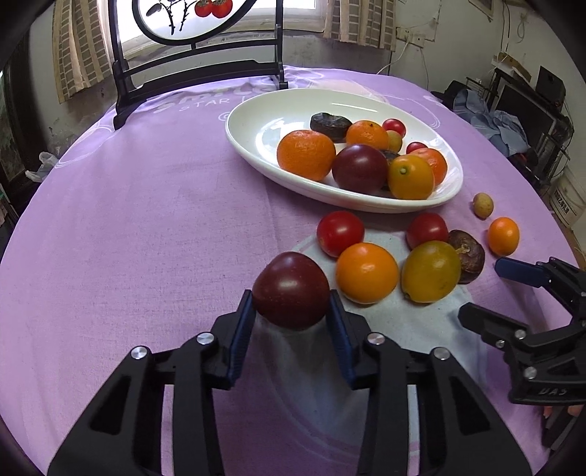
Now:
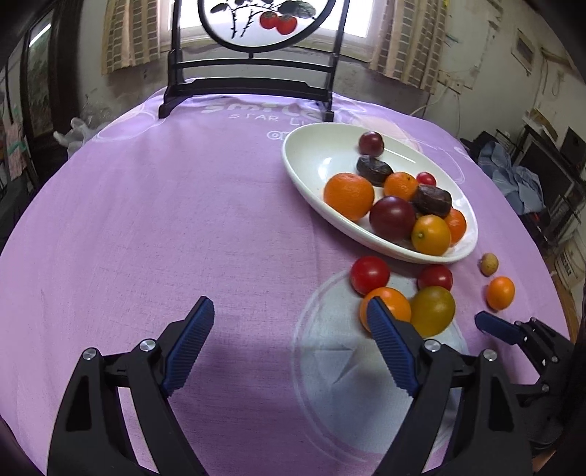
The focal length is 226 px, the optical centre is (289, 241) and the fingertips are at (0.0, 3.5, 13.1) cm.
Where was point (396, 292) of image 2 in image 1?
[375, 247]
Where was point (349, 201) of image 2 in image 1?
[306, 159]
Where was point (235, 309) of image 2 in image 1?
[192, 302]
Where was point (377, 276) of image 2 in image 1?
[348, 233]
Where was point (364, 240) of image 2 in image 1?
[330, 198]
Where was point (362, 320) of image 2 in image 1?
[338, 287]
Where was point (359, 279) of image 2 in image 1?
[327, 240]
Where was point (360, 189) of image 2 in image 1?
[317, 146]
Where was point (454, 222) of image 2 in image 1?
[432, 161]
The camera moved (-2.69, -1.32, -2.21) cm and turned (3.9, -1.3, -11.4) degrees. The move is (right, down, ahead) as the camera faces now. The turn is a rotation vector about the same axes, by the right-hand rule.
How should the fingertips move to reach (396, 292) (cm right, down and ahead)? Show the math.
Match in image 1: (375, 247)
Lens distortion: too large to triangulate
Estimated depth: about 13.7 cm
Right of the camera: about 7.2 cm
Down from the camera: about 3.5 cm
Offset = (right, down, depth) - fingertips = (7.2, 3.5, 13.7) - (0.0, 3.5, 13.1) = (7.2, 0.0, 0.6) cm
Between the fingers? no
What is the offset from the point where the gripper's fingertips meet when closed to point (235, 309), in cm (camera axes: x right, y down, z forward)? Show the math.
Match in image 1: (192, 302)
Lens distortion: too large to triangulate
Estimated depth: about 14.5 cm
Right of the camera: about -3.7 cm
Down from the camera: about 4.7 cm
Offset = (right, down, depth) - fingertips = (-3.7, 4.7, 14.5) - (0.0, 3.5, 13.1) = (-3.7, 1.2, 1.4) cm
Between the fingers? maybe
